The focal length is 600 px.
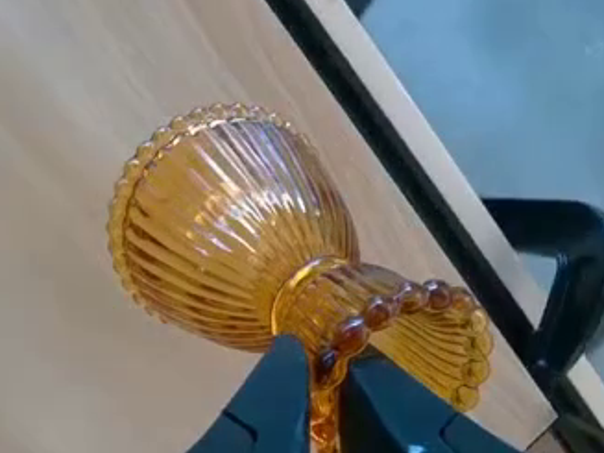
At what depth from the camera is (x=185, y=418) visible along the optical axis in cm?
23.8

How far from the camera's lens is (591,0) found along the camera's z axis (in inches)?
50.56

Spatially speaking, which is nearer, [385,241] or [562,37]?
[385,241]

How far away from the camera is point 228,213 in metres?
0.135

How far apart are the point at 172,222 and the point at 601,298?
0.228 m

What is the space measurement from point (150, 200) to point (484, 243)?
18.9 cm

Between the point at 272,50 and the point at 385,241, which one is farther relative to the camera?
the point at 385,241

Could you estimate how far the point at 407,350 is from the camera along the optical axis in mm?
122

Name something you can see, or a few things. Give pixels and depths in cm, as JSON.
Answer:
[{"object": "amber candle stick holder", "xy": [289, 276], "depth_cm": 13.0}]

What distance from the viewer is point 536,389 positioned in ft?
0.931

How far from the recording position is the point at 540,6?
1.247 meters

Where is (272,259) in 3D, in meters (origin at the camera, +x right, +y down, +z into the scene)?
(-0.007, 0.007, 0.132)

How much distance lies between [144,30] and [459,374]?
6.71 inches

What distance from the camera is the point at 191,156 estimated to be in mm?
141

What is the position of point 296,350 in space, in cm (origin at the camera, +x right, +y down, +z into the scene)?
(-0.1, 2.0, 9.7)

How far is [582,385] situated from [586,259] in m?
0.063

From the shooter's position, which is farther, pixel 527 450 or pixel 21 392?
pixel 527 450

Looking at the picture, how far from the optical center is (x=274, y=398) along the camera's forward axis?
0.254ft
